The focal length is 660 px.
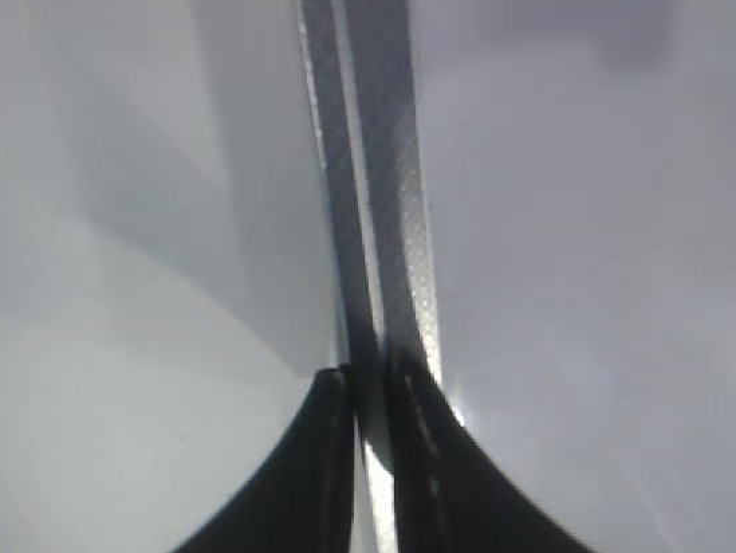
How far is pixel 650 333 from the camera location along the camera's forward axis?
0.150 m

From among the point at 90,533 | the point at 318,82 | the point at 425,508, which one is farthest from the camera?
the point at 90,533

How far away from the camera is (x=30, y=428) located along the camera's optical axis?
0.148 m

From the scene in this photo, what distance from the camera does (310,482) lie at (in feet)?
0.268

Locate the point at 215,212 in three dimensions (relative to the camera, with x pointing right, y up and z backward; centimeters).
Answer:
(-3.1, 1.3, -13.3)

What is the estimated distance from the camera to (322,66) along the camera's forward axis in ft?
0.362

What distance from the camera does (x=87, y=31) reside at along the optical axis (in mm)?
115

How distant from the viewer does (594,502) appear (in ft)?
0.559

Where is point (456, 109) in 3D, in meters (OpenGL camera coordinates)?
(0.017, 0.032, -0.126)

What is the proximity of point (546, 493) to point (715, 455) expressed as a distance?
1.67 inches

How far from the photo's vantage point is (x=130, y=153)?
125mm

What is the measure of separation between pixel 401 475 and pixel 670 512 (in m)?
0.109

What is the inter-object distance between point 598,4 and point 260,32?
2.48 inches

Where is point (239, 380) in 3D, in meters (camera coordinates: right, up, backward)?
(-0.029, -0.023, -0.150)

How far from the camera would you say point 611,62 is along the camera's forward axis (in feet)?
0.420

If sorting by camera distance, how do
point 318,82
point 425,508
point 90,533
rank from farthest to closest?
1. point 90,533
2. point 318,82
3. point 425,508

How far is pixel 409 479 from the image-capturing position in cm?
9.0

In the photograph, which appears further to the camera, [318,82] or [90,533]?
[90,533]

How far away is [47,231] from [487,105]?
0.293ft

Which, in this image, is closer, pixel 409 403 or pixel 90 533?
pixel 409 403

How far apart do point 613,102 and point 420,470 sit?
0.087 metres
